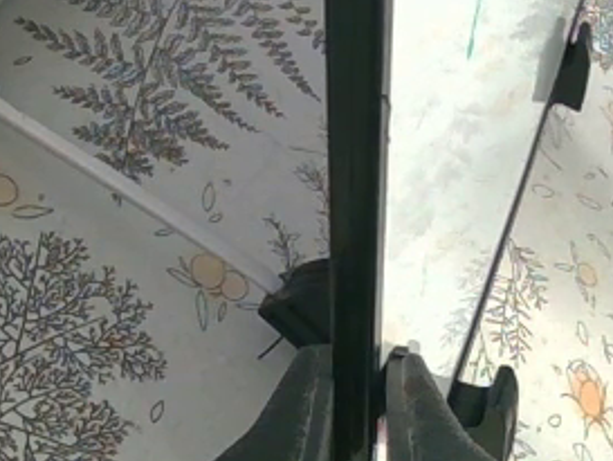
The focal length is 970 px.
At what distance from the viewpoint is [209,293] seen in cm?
24.3

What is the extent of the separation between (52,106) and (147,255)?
0.044m

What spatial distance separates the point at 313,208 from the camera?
0.277 m

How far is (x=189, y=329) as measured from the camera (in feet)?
0.770

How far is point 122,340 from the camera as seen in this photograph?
0.734 feet

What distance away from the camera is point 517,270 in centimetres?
31.3

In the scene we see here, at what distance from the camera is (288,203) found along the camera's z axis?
0.896 feet

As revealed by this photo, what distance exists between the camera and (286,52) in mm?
303

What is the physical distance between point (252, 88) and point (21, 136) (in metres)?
0.076

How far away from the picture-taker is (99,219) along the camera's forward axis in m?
0.236

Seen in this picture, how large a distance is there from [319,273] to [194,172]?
0.043 meters

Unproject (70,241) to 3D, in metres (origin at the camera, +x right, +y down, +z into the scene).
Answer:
(-0.054, 0.003, 0.230)

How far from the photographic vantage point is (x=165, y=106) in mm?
265

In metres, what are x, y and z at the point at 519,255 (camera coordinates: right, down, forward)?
(0.072, 0.008, 0.319)

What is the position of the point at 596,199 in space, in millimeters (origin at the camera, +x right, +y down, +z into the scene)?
(111, -12, 361)

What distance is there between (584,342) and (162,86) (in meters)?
0.159
